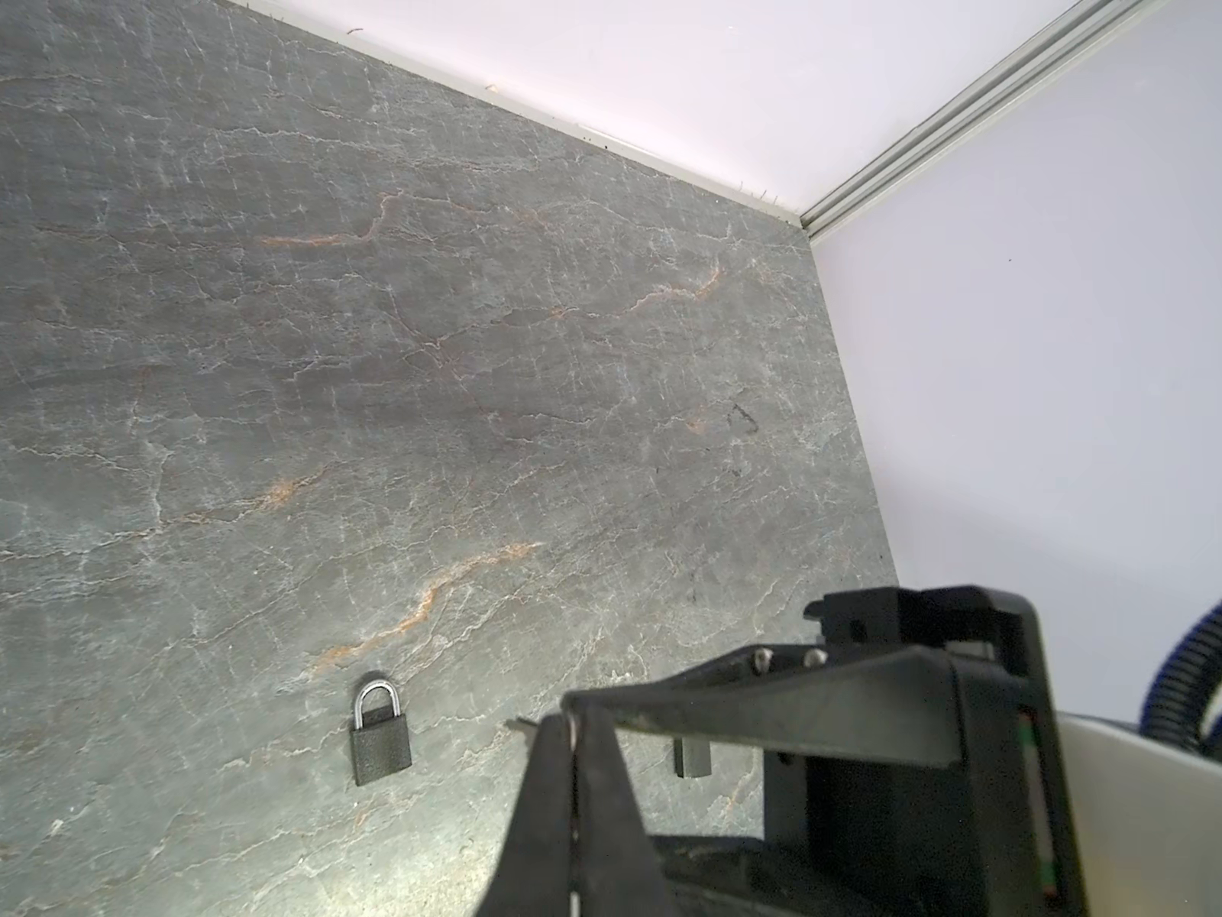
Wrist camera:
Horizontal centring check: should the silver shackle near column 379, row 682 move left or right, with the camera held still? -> right
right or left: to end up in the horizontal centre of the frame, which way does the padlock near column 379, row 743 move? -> right
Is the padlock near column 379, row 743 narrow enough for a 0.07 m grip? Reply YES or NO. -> YES
